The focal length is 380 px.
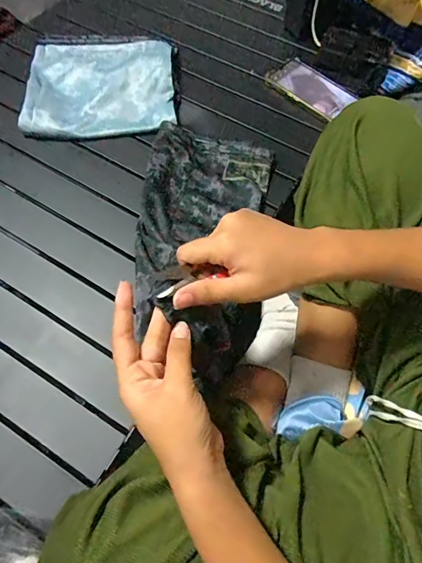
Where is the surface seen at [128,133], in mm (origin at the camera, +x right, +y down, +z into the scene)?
(-127, -228, 590)

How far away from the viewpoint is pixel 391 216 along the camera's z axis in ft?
1.347

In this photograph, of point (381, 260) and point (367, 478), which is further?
point (367, 478)

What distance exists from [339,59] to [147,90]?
1.201 ft

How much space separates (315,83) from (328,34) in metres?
0.135

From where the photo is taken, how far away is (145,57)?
0.625 m

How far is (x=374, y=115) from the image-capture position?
41.9 cm

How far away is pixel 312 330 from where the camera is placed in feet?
1.560

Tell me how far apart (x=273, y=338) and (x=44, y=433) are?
0.959 feet

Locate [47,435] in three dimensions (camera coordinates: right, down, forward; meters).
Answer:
(-0.173, 0.163, 0.405)

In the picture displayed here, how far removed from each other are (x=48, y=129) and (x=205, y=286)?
0.440 metres

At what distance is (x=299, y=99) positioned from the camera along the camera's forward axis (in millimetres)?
633

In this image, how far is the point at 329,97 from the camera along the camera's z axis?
636 mm

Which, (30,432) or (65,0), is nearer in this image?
(30,432)

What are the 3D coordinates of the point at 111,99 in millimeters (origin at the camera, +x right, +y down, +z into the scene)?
(-157, -288, 607)

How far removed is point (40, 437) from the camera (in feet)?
1.324

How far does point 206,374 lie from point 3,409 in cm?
21.9

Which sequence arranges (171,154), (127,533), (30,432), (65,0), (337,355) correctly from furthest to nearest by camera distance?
(65,0)
(171,154)
(337,355)
(30,432)
(127,533)

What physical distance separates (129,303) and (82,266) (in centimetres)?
23.3

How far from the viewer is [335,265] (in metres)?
0.307

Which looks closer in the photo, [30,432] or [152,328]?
[152,328]

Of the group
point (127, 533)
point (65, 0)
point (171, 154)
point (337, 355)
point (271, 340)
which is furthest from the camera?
point (65, 0)

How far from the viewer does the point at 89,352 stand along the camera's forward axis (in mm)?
448
